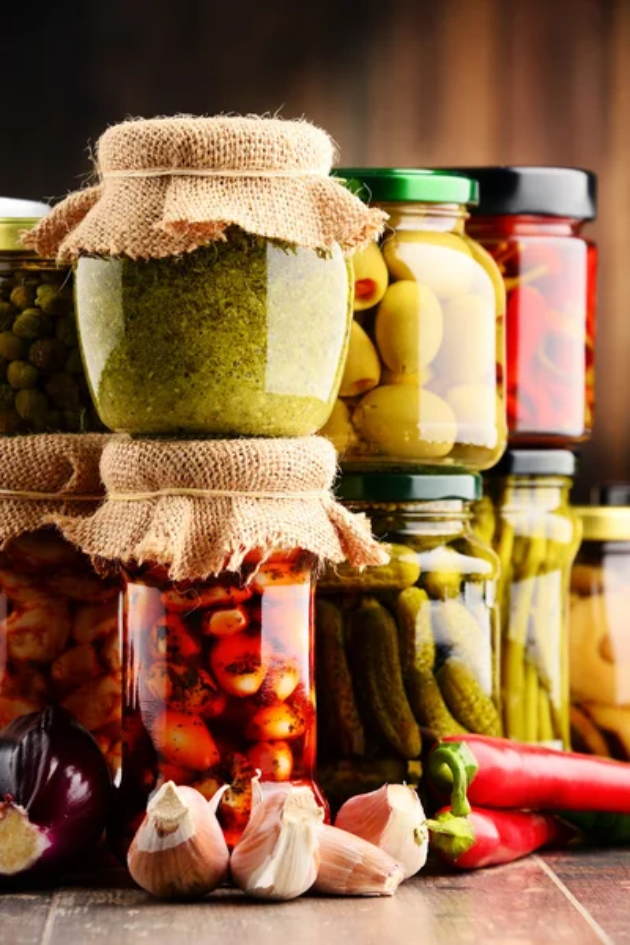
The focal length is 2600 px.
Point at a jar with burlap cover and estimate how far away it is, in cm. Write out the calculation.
Location: (207, 189)
Edges: (27, 233), (386, 214)
Span in pixels = √((386 - 27)² + (233 - 214)²) = 360 px
Real span ≈ 12.5 cm
Distance from the camera = focal length × real span / span in pixels = 2600 × 12.5 / 360 = 90.3 cm
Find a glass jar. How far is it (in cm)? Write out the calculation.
Location: (407, 635)
Edges: (375, 786), (438, 478)
Span in pixels = √((438 - 375)² + (786 - 478)²) = 314 px
Real span ≈ 12.0 cm
Distance from the camera = focal length × real span / span in pixels = 2600 × 12.0 / 314 = 99.4 cm
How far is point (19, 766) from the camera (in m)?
0.898
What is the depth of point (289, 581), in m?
0.922
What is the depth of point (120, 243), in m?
0.891
